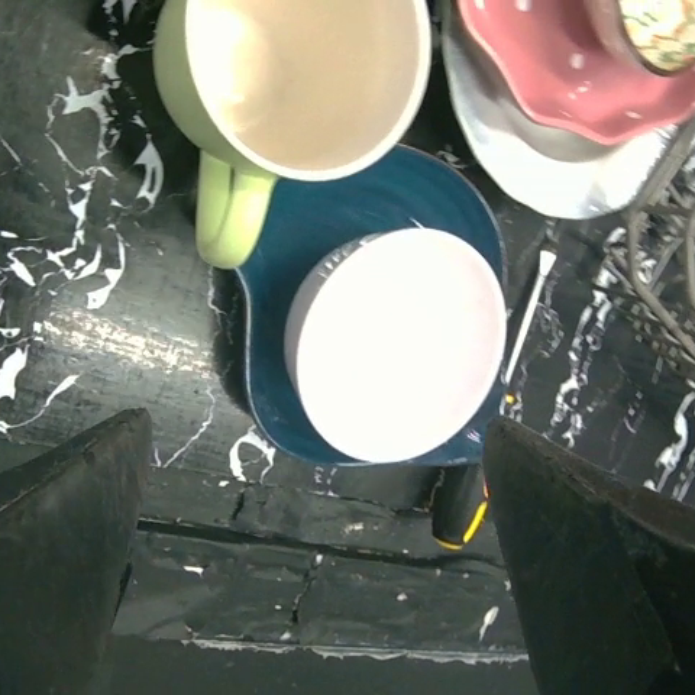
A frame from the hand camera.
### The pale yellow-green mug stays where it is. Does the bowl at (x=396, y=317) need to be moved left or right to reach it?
Left

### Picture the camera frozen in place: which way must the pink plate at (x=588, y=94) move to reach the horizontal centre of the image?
Left

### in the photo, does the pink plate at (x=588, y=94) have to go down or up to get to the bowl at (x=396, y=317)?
Down

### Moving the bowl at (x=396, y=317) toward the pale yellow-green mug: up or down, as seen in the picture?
Up

